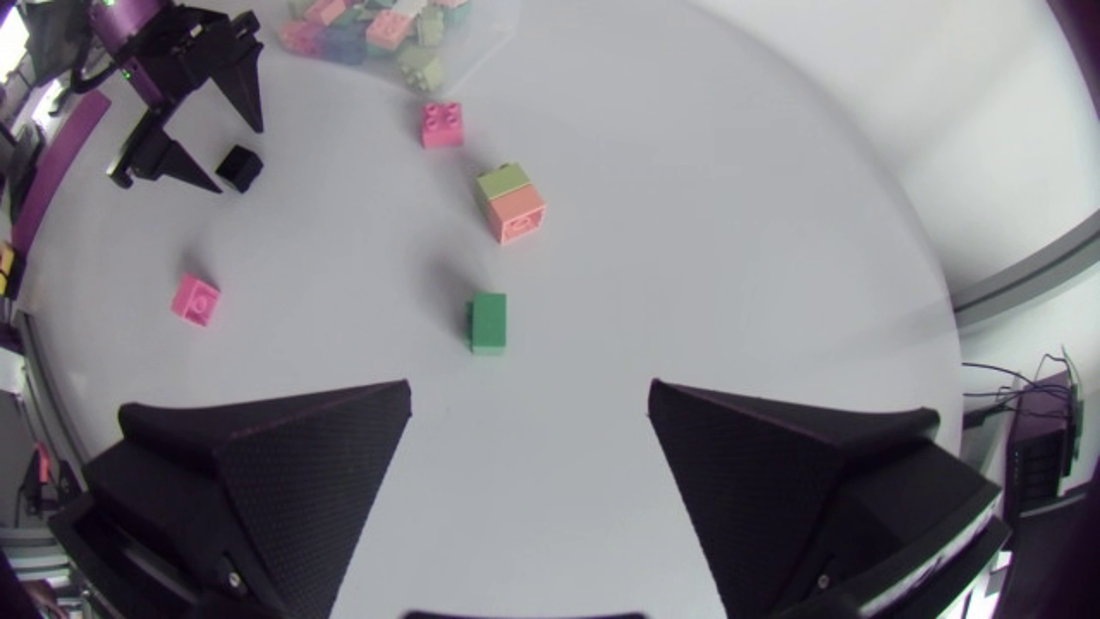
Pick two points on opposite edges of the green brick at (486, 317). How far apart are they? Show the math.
True span ~ 3.4 cm
Endpoints: (486, 293), (486, 353)
Span in pixels = 353 - 293 = 60 px
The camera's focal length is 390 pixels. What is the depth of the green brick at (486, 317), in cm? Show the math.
Distance = focal length * true span / span in pixels = 390 * 3.4 / 60 = 22.1 cm
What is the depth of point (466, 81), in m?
0.32
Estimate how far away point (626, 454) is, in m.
0.23
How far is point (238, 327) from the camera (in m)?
0.22
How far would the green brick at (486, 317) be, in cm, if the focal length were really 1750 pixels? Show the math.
Distance = focal length * true span / span in pixels = 1750 * 3.4 / 60 = 99.2 cm
